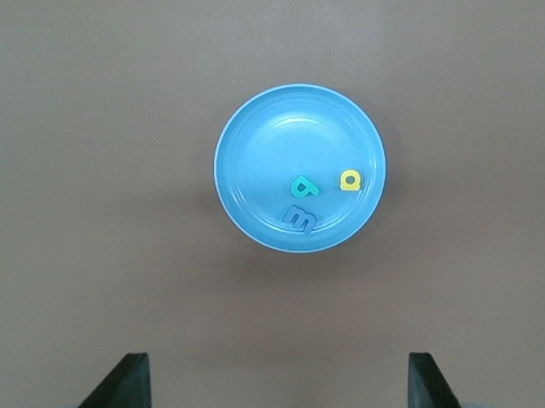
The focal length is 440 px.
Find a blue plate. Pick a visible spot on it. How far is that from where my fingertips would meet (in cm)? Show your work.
Where the fingertips would meet: at (280, 362), depth ≈ 16.4 cm
Blue plate: at (300, 154), depth ≈ 52.5 cm
Forward = object depth − fingertip depth = 52.5 − 16.4 = 36.1 cm
Right of the fingertips ≈ 0.1 cm
Down from the fingertips ≈ -11.2 cm
Straight-line distance = √(forward² + right² + down²) = √(36.1² + 0.1² + (-11.2)²) = 37.8 cm
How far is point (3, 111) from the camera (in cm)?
50.9
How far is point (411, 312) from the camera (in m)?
0.58
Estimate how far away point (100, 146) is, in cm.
52.1
